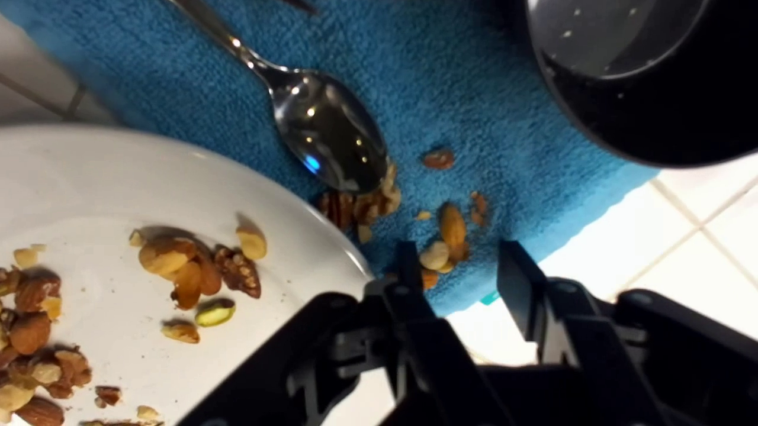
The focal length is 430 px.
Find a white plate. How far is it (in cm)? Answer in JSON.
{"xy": [98, 182], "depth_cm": 14.2}
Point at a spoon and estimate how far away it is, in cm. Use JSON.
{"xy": [327, 128], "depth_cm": 14.5}
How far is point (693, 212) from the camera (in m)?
0.18
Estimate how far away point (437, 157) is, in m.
0.16
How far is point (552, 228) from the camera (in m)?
0.18
